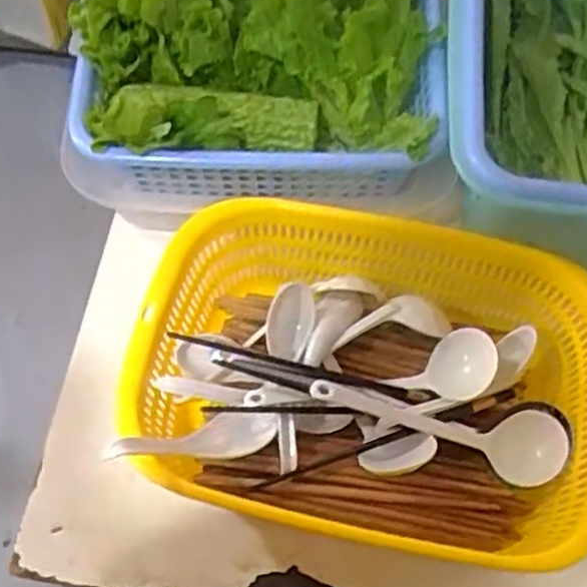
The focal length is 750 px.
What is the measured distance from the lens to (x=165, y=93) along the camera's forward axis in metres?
0.68

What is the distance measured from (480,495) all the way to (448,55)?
1.212 ft

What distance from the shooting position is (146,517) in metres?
0.59

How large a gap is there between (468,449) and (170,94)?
400 mm

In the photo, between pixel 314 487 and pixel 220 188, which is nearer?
pixel 314 487

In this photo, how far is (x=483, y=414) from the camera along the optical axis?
0.61 meters

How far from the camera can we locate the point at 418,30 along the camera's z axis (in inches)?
27.06

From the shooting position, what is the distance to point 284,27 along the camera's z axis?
678mm

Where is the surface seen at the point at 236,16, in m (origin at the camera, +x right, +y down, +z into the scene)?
(-0.051, -0.250, 0.716)

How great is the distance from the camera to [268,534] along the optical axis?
58.4 centimetres

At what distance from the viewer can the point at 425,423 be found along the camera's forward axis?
0.59 m

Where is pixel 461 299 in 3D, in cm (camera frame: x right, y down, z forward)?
(14.9, 0.7, 66.6)

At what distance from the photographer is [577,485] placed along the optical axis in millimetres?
548

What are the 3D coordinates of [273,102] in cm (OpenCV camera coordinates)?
(-1.7, -16.6, 68.2)

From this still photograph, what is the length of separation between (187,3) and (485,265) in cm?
35.1

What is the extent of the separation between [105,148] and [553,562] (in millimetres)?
468

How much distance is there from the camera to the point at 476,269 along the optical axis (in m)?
0.63

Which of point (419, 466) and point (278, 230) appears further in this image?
point (278, 230)

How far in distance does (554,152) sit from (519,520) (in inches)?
12.24

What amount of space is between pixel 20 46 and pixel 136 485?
1.64 m
